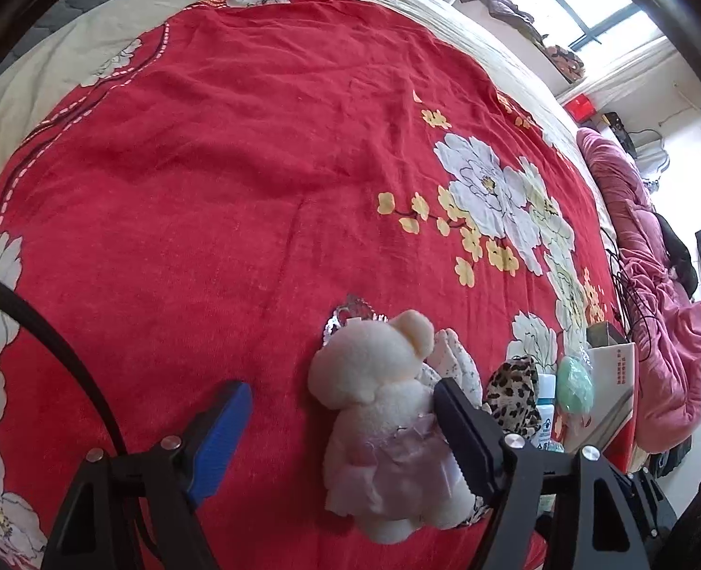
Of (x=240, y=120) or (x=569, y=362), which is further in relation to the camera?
(x=569, y=362)

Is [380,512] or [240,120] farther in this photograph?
[240,120]

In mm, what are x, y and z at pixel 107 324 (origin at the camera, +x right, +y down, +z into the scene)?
(-107, 15, 94)

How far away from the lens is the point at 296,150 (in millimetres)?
166

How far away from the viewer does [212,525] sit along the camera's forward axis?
85mm

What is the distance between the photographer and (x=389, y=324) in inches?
4.61

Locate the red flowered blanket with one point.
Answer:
[205, 186]

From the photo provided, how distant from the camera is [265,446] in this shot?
0.11 metres

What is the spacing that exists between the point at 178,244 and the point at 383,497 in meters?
0.14

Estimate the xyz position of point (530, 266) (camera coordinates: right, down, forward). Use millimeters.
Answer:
(183, -22, 254)

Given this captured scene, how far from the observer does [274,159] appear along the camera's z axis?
0.16 m

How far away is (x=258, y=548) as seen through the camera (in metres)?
0.09

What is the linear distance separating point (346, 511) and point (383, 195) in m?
0.18

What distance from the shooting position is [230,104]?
0.15 metres

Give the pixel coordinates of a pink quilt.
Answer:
[668, 306]

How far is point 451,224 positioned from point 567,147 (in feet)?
2.76

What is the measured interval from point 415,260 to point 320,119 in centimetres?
12.1

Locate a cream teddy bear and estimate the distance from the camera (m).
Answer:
(374, 376), 0.106 m

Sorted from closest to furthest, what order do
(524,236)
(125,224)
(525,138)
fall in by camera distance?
1. (125,224)
2. (524,236)
3. (525,138)

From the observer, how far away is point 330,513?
0.361ft

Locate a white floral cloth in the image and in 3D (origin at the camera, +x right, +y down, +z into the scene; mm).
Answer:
[456,358], at (51, 35, 130)
